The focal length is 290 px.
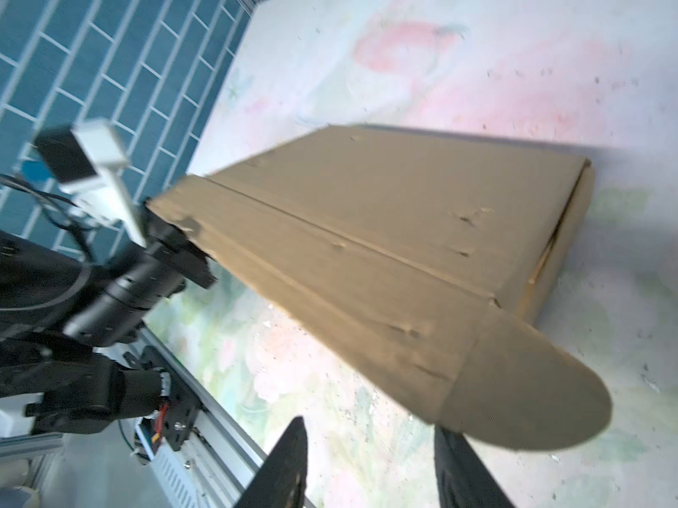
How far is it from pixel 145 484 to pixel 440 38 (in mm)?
723

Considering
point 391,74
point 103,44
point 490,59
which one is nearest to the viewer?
point 490,59

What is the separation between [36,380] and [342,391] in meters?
0.276

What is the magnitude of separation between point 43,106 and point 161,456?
58.5cm

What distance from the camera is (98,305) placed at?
275 millimetres

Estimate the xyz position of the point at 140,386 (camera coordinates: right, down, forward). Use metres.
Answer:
(-0.285, 0.182, 0.440)

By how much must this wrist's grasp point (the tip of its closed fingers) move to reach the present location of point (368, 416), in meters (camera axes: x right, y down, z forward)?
(0.022, 0.096, 0.184)

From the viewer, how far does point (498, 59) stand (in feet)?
1.001

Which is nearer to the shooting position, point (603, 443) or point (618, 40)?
point (603, 443)

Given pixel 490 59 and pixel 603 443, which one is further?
pixel 490 59

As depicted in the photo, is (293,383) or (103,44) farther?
(103,44)

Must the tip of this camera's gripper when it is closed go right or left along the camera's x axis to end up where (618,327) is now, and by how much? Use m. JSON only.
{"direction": "right", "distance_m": 0.193}

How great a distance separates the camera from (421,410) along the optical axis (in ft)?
0.280

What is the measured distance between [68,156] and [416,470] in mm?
355

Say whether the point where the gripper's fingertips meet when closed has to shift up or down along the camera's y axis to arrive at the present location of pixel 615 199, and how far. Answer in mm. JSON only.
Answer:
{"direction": "up", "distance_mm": 95}

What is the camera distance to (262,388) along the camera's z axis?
1.205 feet

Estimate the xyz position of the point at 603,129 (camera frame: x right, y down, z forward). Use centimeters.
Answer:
(22.6, -10.0, 22.7)

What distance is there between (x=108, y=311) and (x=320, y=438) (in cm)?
23.2

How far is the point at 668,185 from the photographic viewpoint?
19.1 cm

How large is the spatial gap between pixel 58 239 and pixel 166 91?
0.352 m

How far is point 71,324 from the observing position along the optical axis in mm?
273

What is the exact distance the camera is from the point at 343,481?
27.2 centimetres

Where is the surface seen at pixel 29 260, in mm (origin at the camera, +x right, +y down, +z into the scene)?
(-228, 5, 237)

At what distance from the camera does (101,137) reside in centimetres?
23.3

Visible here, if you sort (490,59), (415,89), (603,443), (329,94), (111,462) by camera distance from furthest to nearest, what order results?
(111,462), (329,94), (415,89), (490,59), (603,443)

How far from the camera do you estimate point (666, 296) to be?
17.5cm

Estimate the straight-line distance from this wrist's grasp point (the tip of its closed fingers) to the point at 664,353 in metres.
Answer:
0.223
